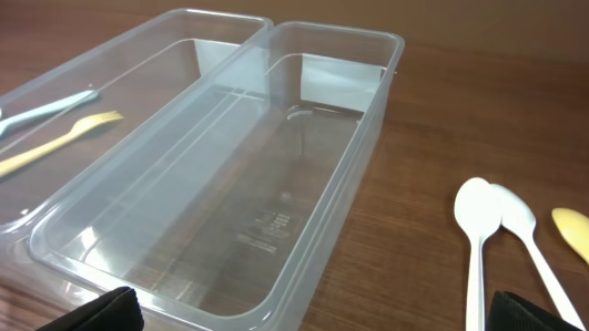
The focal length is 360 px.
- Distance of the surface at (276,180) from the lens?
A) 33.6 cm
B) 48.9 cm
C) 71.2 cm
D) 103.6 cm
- A
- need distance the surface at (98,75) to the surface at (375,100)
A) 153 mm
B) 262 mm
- B
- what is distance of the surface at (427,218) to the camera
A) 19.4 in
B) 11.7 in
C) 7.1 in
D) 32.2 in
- B
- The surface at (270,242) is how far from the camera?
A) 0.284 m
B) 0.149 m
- A
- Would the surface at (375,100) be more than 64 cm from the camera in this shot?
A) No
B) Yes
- A
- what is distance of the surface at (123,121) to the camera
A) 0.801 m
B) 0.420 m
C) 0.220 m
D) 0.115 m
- B
